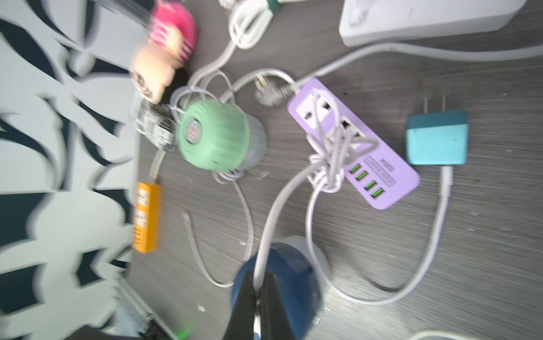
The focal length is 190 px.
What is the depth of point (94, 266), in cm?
54.9
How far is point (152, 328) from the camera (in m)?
0.471
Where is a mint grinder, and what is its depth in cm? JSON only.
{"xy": [217, 135], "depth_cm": 21.8}
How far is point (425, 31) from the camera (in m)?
0.186
